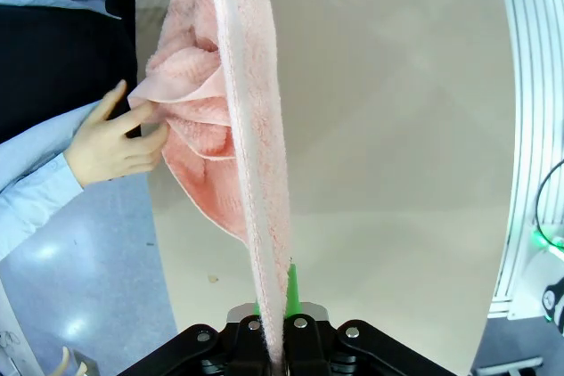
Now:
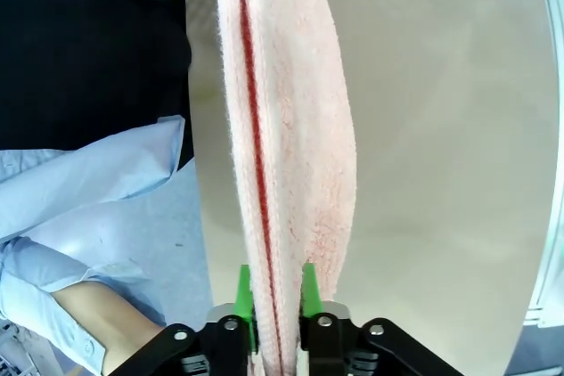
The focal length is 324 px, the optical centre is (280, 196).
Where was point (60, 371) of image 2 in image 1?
[41, 375]
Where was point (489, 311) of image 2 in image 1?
[449, 304]
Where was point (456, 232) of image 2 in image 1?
[408, 224]
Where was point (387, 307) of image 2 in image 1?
[340, 301]
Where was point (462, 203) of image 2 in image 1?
[413, 193]
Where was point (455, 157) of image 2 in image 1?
[403, 146]
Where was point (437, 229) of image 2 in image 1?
[387, 220]
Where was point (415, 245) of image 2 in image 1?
[365, 237]
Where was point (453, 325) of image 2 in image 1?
[412, 319]
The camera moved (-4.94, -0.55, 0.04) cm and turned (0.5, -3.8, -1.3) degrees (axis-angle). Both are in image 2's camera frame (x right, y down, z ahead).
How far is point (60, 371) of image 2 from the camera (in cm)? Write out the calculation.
Match in image 1: (41, 375)
Lens distortion: too large to triangulate
Estimated depth ≈ 244.7 cm
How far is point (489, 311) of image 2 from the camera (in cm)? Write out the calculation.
Match in image 1: (449, 304)
Lens distortion: too large to triangulate
Estimated depth ≈ 45.8 cm
